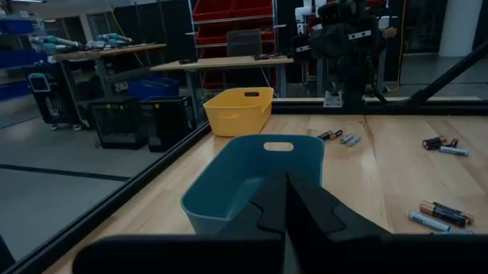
<question>lateral offset of the bin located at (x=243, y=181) from the end effector's fingertips. A rough figure will do.</question>
<answer>Close to 0.04 m left.</answer>
<question>what's the forward distance to the bin from the fingertips along the approach axis
A rough figure will do.</question>
<answer>Approx. 0.28 m.</answer>
<question>vertical distance from gripper axis to the bin (end-effector frame)? A rough figure will do.</question>
<answer>Estimate: 0.16 m down.</answer>
